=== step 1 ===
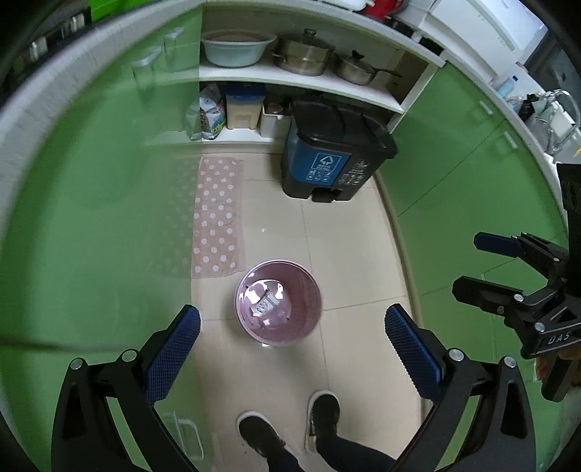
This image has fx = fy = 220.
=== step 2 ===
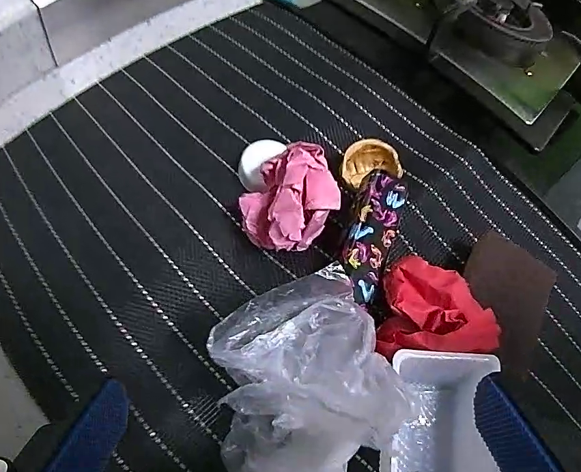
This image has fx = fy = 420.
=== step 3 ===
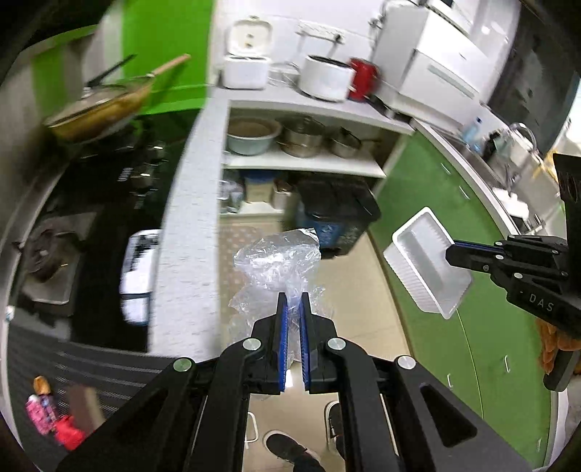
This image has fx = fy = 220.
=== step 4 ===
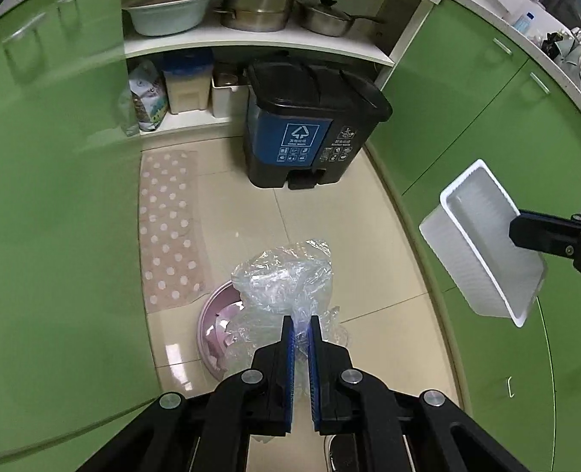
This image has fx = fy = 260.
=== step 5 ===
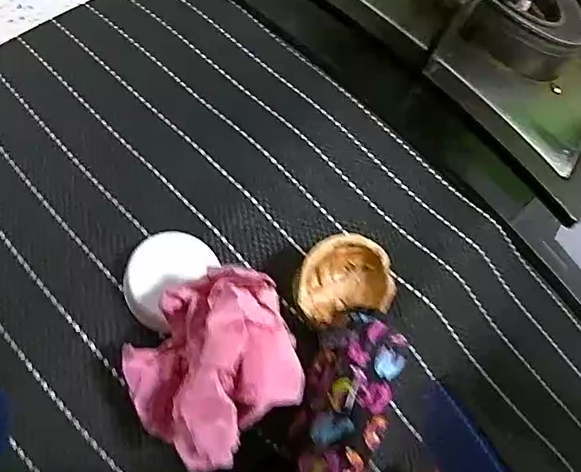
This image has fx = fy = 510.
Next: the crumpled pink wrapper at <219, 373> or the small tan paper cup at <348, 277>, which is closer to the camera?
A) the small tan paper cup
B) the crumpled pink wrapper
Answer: B
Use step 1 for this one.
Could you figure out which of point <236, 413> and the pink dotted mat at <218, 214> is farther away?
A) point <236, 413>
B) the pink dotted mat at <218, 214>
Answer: B
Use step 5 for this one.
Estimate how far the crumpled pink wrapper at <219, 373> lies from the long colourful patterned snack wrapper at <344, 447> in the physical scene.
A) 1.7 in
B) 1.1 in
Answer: A
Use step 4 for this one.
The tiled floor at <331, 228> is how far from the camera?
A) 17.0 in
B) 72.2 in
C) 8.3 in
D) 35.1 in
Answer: D
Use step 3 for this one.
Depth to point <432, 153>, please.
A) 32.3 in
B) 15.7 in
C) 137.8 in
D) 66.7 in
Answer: A
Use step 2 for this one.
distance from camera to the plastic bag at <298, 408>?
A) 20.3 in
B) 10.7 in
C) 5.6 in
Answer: C
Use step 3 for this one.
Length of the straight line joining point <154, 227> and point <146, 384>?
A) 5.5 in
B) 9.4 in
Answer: B
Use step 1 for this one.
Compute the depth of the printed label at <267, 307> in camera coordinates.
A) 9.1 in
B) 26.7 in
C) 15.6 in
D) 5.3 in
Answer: B
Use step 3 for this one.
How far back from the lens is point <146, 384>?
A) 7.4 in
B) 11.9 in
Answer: A
